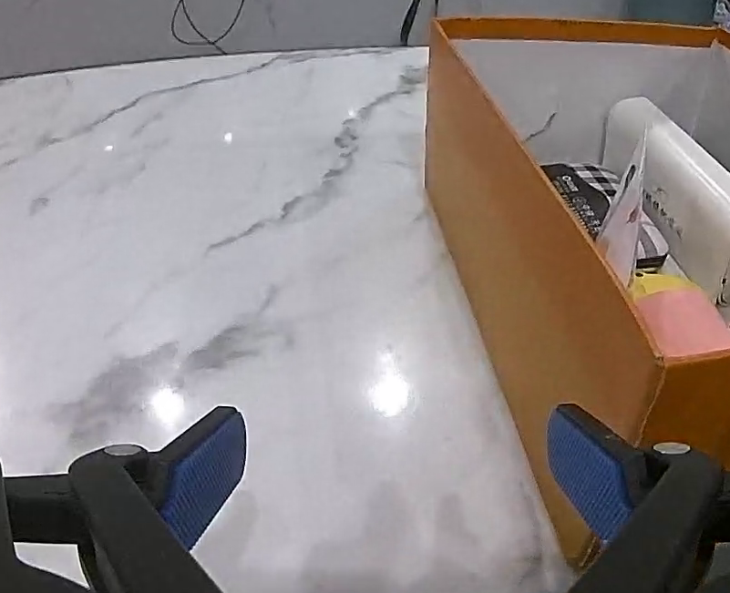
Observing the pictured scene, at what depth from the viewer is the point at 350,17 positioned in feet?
5.714

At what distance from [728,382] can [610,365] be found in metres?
0.037

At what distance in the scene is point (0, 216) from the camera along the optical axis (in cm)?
43.7

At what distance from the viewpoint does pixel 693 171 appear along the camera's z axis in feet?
1.184

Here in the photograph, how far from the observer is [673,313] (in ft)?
0.906

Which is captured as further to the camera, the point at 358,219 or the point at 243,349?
the point at 358,219

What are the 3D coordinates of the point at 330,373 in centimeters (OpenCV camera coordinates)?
(-1.7, 3.7, 32.8)

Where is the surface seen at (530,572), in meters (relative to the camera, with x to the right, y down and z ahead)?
(0.063, 0.108, 0.244)

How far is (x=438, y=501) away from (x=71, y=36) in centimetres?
184.7

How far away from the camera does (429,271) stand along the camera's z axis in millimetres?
387

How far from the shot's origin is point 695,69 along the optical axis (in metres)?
0.425

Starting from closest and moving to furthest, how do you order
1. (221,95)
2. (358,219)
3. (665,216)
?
(665,216)
(358,219)
(221,95)

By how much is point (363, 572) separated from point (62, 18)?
1.857 metres

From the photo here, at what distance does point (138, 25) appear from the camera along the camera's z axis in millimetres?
1696

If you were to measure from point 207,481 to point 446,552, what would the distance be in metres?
0.163

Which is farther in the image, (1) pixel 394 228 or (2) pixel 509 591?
(1) pixel 394 228

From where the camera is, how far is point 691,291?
286mm
